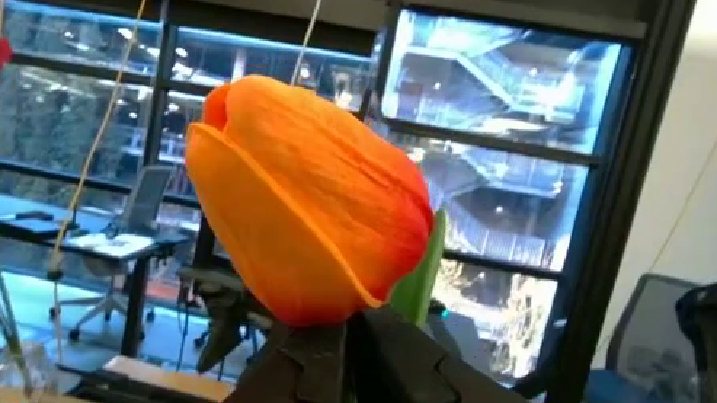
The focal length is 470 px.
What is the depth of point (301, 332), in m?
0.081
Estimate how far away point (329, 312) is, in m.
0.086
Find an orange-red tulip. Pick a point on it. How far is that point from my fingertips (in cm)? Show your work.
Where the fingertips would meet: at (335, 310), depth ≈ 11.0 cm
Orange-red tulip: at (311, 192), depth ≈ 9.0 cm
Ahead = object depth - fingertip depth = 9.0 - 11.0 = -2.0 cm
Right of the fingertips ≈ -0.6 cm
Down from the fingertips ≈ -2.6 cm
Total distance = √(ahead² + right² + down²) = √((-2.0)² + (-0.6)² + (-2.6)²) = 3.3 cm
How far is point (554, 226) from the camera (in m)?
3.381
